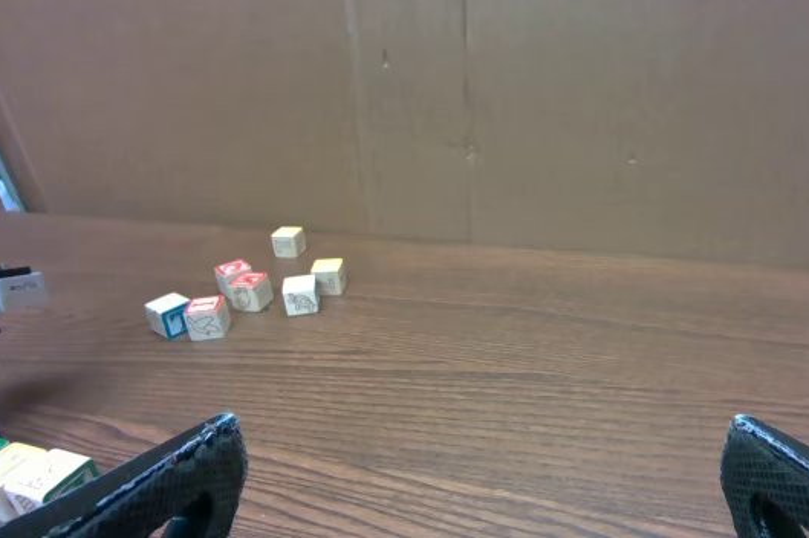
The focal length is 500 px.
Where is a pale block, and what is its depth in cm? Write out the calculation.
Location: (207, 314)
Edges: (204, 298), (210, 338)
Apparent span = sqrt((210 - 204)^2 + (338 - 298)^2) = 40 px
Real span: about 3.7 cm
Distance from the camera = focal length * real span / apparent span = 500 * 3.7 / 40 = 46.2 cm
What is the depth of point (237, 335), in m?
0.47
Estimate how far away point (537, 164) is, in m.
0.59
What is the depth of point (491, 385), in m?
0.39
